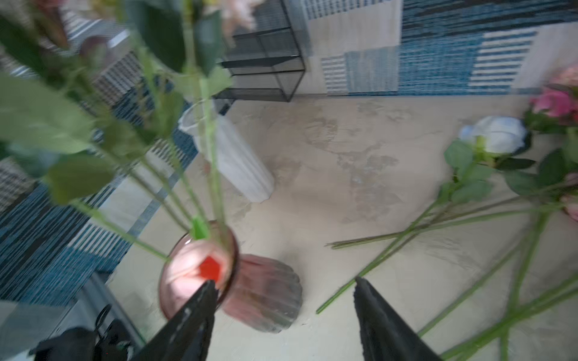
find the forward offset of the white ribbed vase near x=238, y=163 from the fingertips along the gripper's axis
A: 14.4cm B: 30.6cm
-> B
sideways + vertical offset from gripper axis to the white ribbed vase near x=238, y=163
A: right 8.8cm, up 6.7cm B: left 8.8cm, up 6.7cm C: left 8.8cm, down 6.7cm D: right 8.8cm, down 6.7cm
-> C
